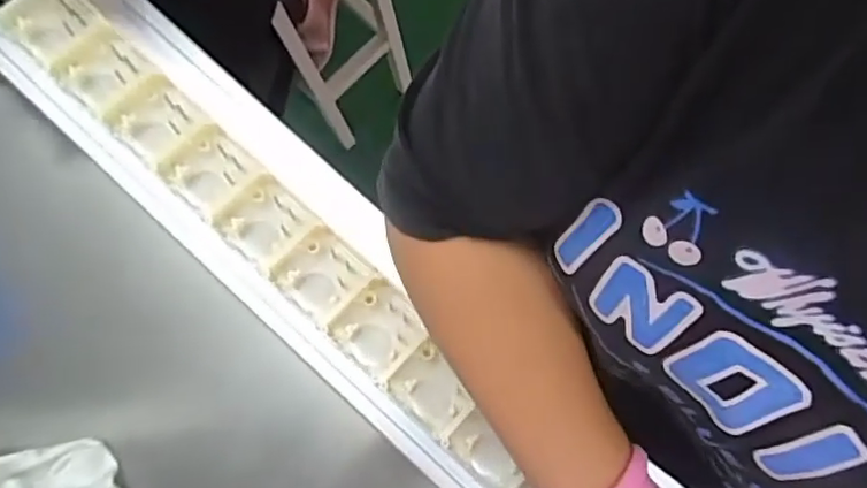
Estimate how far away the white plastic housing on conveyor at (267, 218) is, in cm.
43.2
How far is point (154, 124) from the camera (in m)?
0.430
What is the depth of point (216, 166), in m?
0.427
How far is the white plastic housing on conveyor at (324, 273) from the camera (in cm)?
42.4
